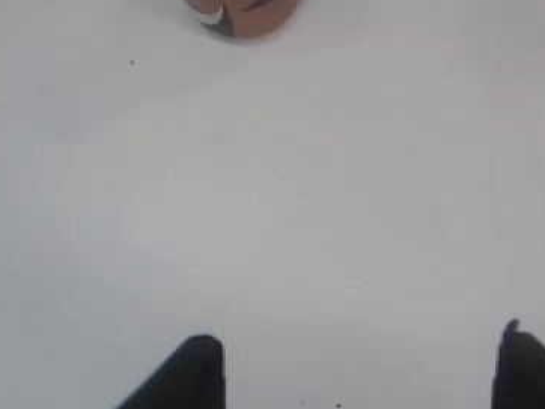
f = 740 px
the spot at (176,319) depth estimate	328 mm.
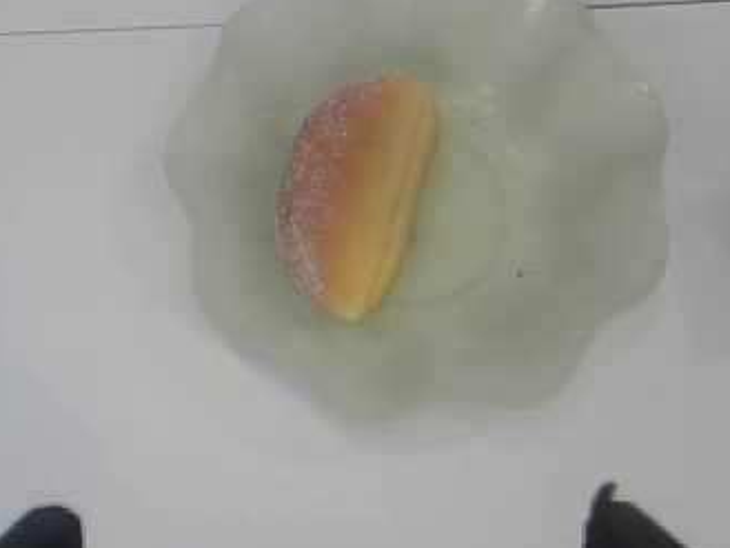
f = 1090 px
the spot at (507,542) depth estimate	483 mm.
